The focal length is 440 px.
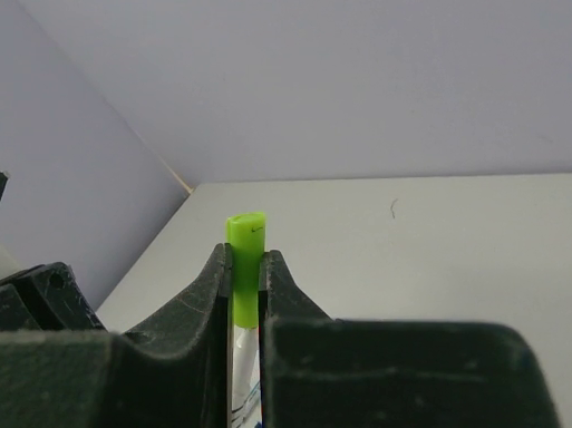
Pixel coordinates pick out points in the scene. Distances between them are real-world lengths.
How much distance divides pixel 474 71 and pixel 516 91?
0.150ft

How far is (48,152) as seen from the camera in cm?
76.1

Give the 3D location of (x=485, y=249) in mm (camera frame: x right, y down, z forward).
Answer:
(206, 36, 460)

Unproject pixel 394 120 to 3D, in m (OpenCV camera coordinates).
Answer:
(0.132, -0.114, 0.538)

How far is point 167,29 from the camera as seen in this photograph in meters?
0.600

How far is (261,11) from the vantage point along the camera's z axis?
50.4 centimetres

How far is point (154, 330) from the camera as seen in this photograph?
7.9cm

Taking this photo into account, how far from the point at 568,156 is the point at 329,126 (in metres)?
0.279

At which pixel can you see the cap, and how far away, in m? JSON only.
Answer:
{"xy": [248, 258], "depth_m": 0.142}

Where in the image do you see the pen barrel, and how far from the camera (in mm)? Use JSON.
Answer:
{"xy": [241, 385], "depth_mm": 162}

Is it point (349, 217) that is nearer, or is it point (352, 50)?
point (352, 50)

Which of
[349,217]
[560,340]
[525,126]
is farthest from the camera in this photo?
[349,217]

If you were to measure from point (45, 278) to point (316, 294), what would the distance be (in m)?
0.372

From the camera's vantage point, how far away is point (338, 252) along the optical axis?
56.7cm

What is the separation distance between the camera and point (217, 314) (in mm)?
95

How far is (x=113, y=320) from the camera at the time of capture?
28.41 inches

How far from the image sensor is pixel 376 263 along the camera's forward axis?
20.51 inches

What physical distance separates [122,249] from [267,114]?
0.436m

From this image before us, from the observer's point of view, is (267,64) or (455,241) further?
(267,64)
